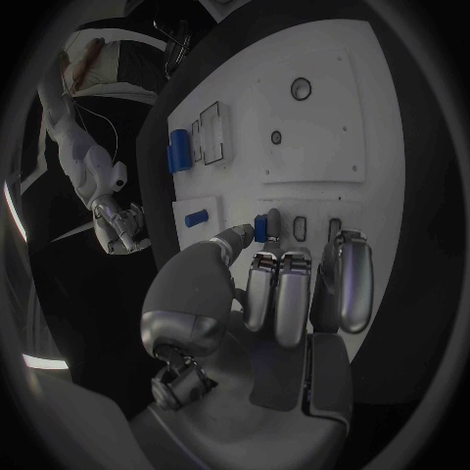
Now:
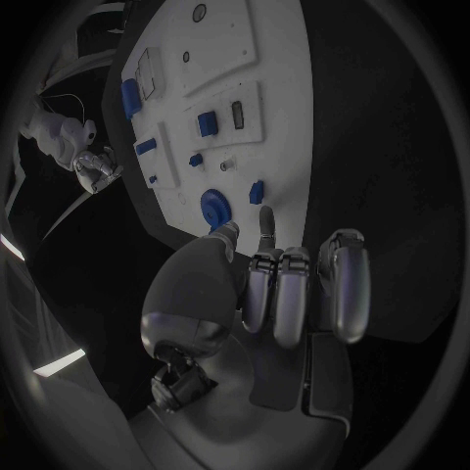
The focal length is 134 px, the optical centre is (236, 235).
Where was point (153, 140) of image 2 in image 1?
[204, 212]
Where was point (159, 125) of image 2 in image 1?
[217, 200]
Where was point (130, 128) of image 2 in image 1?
[170, 184]
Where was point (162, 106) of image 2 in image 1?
[223, 178]
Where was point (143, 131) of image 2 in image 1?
[189, 195]
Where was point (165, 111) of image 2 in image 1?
[228, 186]
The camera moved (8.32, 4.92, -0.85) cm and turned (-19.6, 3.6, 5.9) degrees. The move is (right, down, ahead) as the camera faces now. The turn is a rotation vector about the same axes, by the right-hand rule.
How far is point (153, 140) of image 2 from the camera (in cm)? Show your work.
Same point in image 1: (204, 212)
Lens distortion: too large to triangulate
Estimated depth: about 18.8 cm
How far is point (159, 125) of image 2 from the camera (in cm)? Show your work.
Same point in image 1: (217, 200)
Lens distortion: too large to triangulate
Estimated depth: about 17.3 cm
